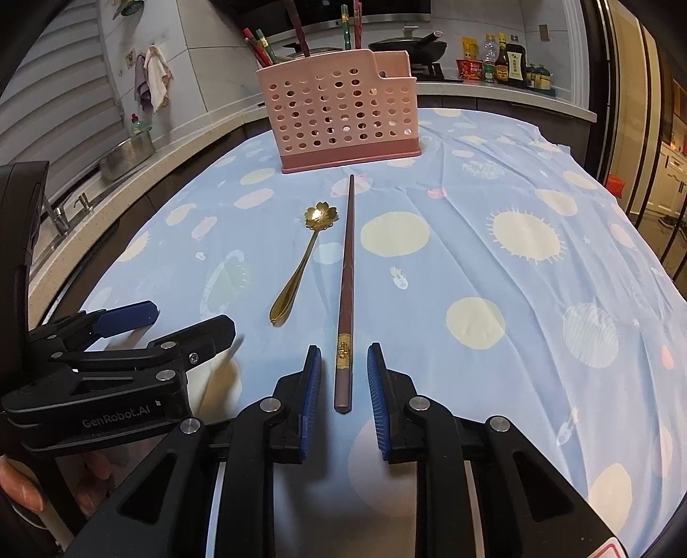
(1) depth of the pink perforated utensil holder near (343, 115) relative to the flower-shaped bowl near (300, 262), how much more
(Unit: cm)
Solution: 8 cm.
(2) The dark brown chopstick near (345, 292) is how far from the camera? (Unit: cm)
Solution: 16 cm.
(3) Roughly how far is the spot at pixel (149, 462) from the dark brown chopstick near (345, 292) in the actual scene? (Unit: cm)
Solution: 13 cm.
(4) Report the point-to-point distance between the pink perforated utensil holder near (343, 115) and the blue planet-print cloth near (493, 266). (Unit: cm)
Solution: 24 cm.
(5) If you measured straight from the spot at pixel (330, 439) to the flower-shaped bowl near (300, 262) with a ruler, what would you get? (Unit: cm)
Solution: 12 cm.
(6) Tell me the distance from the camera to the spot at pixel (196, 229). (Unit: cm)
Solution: 26 cm.
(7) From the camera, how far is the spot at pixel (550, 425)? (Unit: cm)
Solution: 8 cm.
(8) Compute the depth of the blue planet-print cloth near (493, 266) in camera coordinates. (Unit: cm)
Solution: 15 cm.
